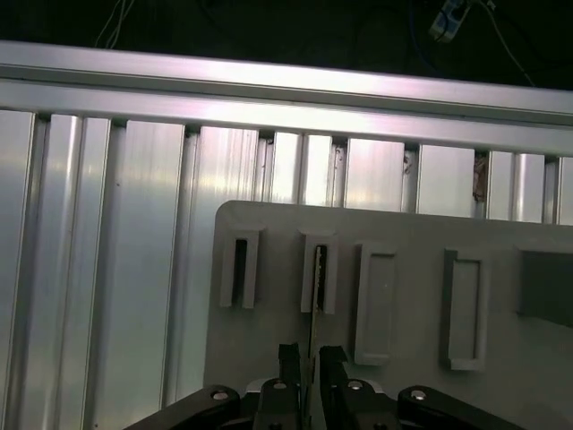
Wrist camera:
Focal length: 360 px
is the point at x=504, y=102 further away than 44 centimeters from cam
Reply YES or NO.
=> NO
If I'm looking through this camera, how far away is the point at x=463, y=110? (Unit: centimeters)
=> 19.7 centimeters
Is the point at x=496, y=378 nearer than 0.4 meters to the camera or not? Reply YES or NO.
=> YES
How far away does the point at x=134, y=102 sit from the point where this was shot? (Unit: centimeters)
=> 19.1 centimeters
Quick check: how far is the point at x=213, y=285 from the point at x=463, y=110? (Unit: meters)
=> 0.167 meters
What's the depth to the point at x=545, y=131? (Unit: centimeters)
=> 19.7 centimeters
